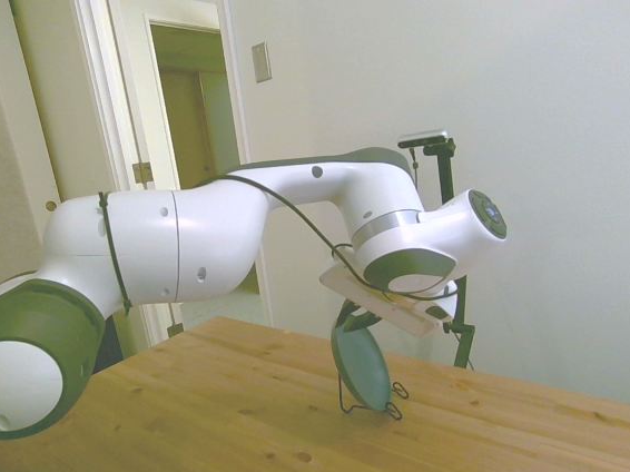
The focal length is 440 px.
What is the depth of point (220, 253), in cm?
38.5
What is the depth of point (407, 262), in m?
0.470
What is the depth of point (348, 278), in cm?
65.0
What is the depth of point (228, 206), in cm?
40.4
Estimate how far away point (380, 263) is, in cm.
47.7
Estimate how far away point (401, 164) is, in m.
0.528
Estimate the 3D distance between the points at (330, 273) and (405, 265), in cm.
19.0
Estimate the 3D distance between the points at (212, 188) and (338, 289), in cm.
31.7
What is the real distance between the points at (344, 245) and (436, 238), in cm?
16.4
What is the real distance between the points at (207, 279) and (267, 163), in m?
0.162
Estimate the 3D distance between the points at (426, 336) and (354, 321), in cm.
12.3
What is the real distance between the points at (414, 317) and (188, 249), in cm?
41.3
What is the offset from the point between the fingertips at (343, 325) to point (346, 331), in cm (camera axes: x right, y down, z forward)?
0.4, 0.8, -1.1
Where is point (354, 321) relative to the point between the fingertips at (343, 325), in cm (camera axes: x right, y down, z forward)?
1.6, -1.1, -2.3
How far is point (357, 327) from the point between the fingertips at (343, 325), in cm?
3.6
